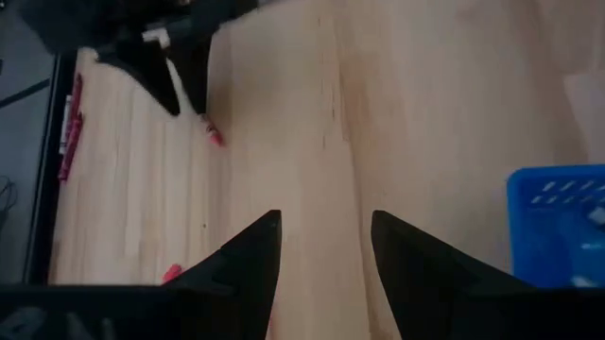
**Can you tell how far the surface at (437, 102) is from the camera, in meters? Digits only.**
0.216

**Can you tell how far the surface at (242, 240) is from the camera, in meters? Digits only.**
0.079

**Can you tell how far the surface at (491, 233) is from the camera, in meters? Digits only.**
0.187

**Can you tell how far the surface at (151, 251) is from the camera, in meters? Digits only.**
0.302

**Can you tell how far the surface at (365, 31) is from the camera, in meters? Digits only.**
0.252

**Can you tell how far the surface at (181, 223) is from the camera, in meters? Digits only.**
0.293

